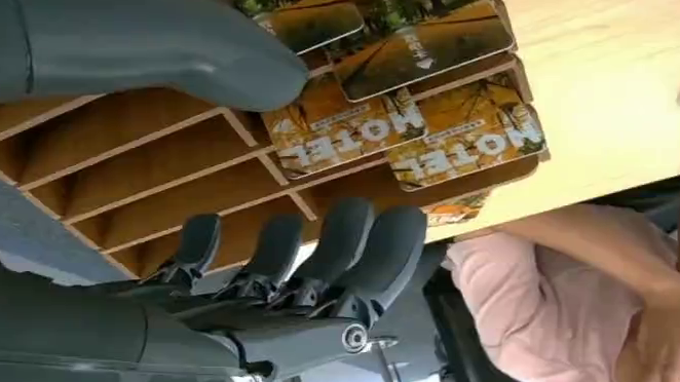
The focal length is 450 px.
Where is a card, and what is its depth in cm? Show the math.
Position in the image: (329, 131)
Edge pixels: (271, 139), (409, 94)
Span in the image = √((409 − 271)² + (139 − 94)²) = 145 px
Physical span ≈ 7.0 cm
Depth = focal length × physical span / span in the image = 450 × 7.0 / 145 = 21.7 cm
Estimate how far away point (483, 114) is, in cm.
23.1
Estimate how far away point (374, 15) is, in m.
0.20
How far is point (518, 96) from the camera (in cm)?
23.1
